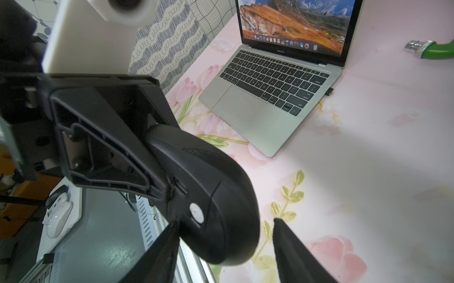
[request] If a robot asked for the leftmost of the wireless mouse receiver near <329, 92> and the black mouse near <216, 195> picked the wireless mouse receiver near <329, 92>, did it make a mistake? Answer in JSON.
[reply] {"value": "yes"}
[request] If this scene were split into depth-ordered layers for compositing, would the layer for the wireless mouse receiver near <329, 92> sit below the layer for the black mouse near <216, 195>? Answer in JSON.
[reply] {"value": "yes"}
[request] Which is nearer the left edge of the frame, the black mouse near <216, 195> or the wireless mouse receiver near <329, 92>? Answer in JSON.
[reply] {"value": "the black mouse"}
